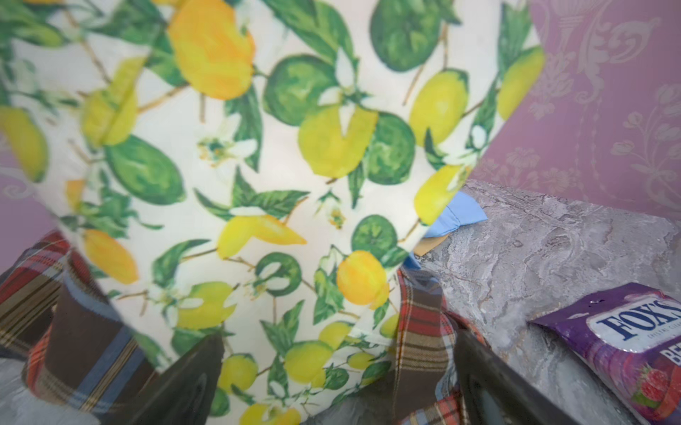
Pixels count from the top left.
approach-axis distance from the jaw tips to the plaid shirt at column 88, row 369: 2.8 cm
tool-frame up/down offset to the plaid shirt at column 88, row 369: Down by 5.8 cm
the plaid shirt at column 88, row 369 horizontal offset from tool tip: Left by 14.9 cm
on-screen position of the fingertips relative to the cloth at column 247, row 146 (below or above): Below
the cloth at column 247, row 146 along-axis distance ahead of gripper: 3.0 cm
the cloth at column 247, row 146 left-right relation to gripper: Left
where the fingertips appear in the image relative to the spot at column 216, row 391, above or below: Above
